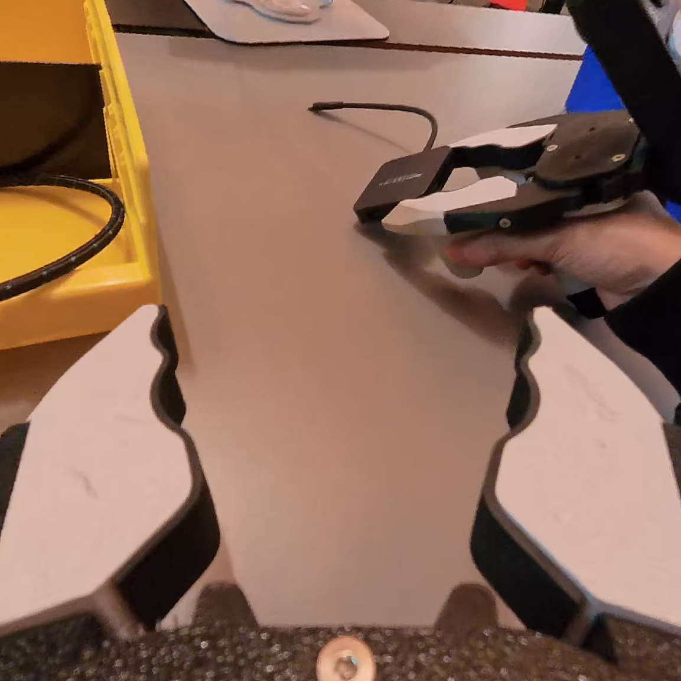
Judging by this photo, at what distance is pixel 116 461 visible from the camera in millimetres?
77

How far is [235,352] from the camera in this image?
26.3cm

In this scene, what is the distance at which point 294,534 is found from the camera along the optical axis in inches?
8.21

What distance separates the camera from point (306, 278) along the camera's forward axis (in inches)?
12.15

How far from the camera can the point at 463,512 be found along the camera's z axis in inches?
8.92

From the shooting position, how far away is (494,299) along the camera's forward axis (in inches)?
12.79

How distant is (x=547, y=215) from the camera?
24.4cm

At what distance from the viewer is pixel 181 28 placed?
1.675 ft

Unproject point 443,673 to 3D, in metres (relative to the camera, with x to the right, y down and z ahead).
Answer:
(0.010, 0.034, 0.048)

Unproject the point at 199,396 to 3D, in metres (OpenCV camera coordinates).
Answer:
(-0.072, 0.028, 0.243)

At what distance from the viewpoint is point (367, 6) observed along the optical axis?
2.140ft
